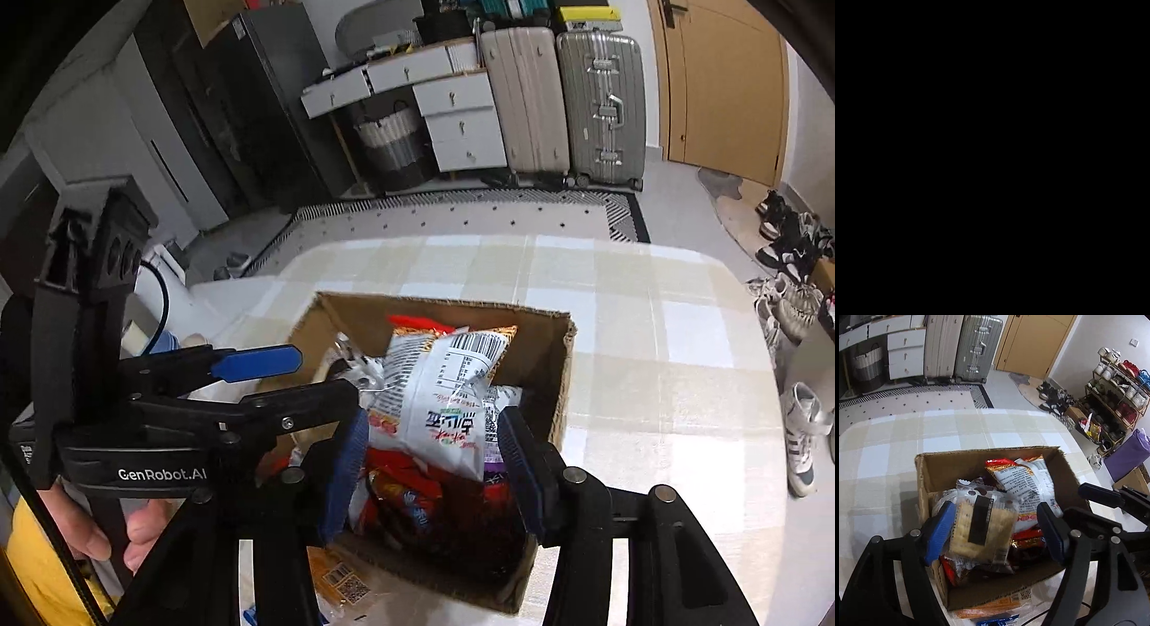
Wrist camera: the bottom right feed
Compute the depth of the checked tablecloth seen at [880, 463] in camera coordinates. approx. 231mm
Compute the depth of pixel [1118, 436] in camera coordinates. approx. 1102mm
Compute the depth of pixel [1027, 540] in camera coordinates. approx. 157mm
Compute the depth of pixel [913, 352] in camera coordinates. approx. 844mm
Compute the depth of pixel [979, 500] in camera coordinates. approx. 147mm
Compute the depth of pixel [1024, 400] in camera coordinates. approx. 1410mm
